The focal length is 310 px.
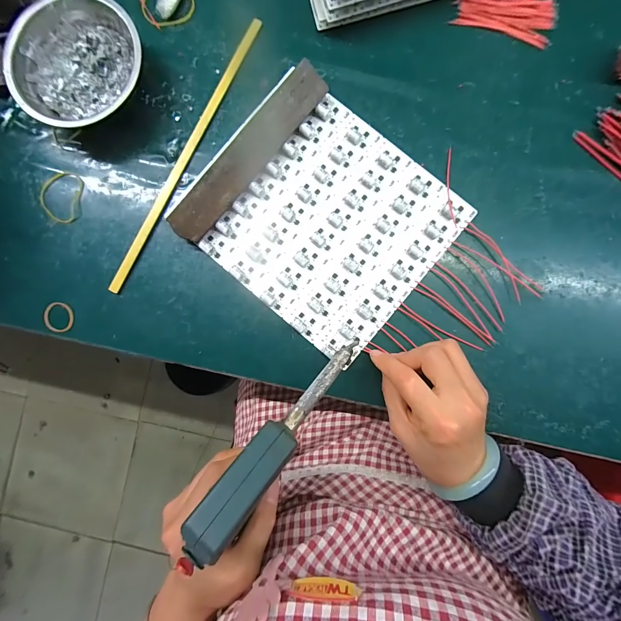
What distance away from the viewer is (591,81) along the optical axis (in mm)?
307

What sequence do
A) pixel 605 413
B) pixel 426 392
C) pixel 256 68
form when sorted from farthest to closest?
pixel 256 68, pixel 605 413, pixel 426 392

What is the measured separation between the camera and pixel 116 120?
0.32 m

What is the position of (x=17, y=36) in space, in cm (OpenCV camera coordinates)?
(-27.7, -25.9, 29.0)

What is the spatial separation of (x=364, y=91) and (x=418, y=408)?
0.31m

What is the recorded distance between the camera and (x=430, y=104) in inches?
12.19

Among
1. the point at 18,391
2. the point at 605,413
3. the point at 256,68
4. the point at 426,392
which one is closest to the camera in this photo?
the point at 426,392

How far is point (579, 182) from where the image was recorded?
301 mm

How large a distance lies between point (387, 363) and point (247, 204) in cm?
20.5

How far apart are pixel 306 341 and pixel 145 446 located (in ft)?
3.26

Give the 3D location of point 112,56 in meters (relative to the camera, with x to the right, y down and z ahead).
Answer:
(-0.203, -0.260, 0.313)

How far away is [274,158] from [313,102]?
0.06m

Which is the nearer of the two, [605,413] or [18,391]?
[605,413]

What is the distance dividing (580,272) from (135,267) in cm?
43.9

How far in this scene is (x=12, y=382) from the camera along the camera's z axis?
1040 millimetres

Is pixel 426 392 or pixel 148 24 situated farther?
pixel 148 24

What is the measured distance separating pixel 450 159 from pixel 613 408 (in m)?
0.28

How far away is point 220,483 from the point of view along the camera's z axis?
18.9 centimetres

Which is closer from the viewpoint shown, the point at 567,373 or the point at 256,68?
the point at 567,373

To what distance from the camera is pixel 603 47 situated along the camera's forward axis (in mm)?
305

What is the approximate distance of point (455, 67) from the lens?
1.016 ft

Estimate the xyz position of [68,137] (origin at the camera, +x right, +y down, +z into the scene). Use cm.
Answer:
(-25.5, -18.2, 32.2)

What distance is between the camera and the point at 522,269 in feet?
0.98
